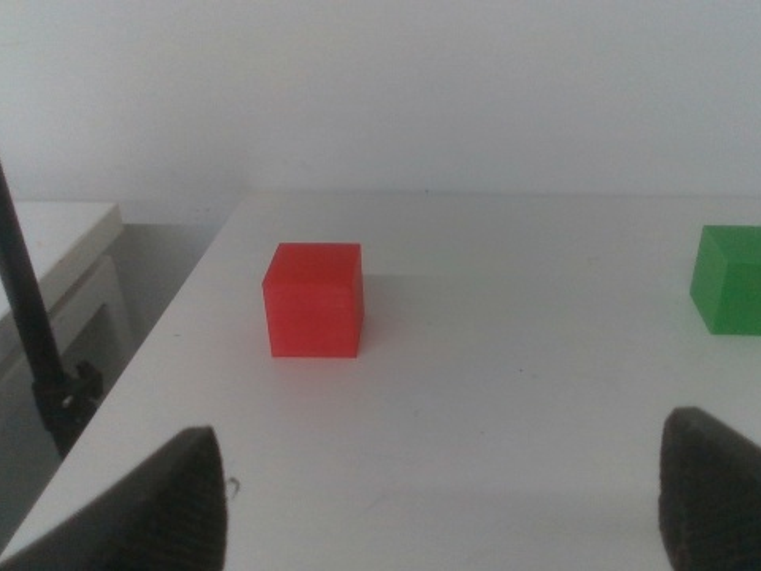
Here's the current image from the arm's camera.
(1) If this photo were printed on thin paper and viewed through the back against a light, would the green cube at (752, 278) appear to the right or left of the red cube at (314, 298)?
A: right
B: left
Solution: B
(2) Which way does the green cube at (752, 278) travel if it's shoved outward, away from the photo's middle, right or left?
A: right
B: left
Solution: A
